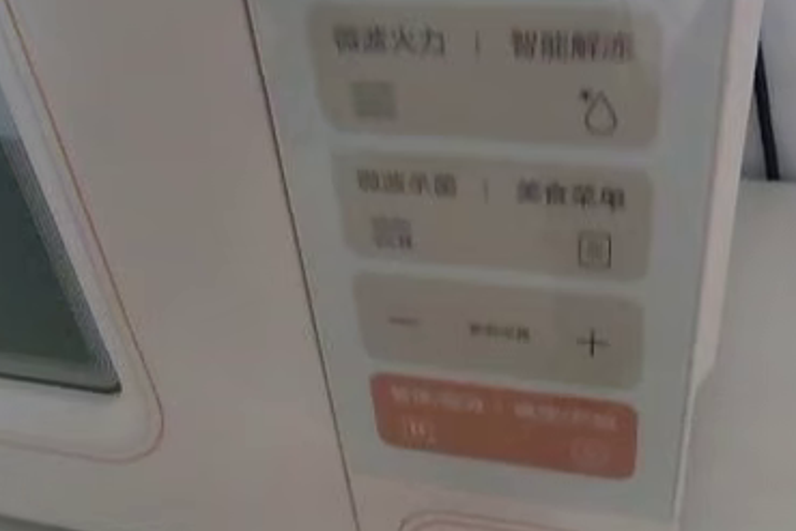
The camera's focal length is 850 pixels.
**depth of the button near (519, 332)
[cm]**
About 16.7 cm

